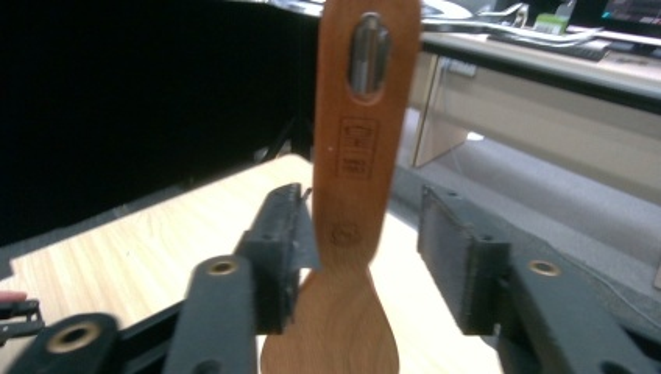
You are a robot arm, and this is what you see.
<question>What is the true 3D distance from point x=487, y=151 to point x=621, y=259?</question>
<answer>0.9m</answer>
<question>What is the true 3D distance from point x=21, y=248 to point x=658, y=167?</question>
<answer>2.1m</answer>
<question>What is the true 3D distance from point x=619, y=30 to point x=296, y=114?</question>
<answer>1.5m</answer>
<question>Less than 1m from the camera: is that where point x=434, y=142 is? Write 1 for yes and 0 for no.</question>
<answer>0</answer>
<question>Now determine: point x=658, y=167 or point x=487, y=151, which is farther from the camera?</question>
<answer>Point x=487, y=151</answer>
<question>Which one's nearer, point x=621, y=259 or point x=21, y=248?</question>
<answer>Point x=21, y=248</answer>
